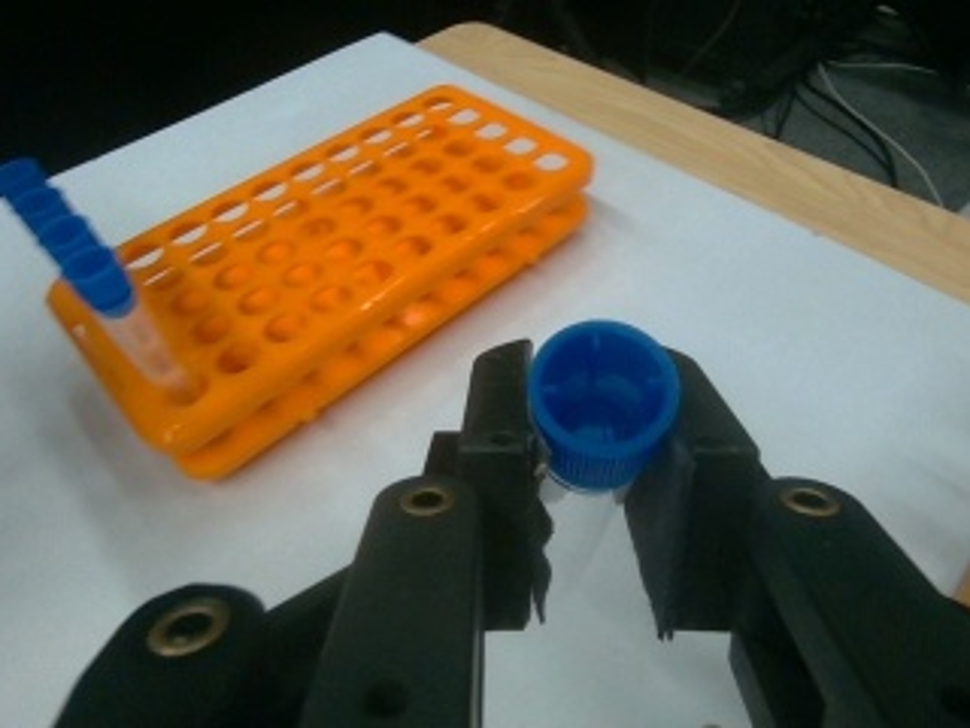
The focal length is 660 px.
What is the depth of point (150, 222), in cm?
40.0
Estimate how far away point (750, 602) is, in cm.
7.3
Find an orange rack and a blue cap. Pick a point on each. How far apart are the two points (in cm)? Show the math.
Orange rack: pixel (316, 265), depth ~ 29.4 cm
Blue cap: pixel (601, 377), depth ~ 8.8 cm
Offset in the image plane ~ 11.0 cm
Depth offset = 29.4 - 8.8 = 20.6 cm
Distance = sqrt(offset in the image plane**2 + depth offset**2) = sqrt(11.0**2 + 20.6**2) = 23.4 cm
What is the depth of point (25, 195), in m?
0.221
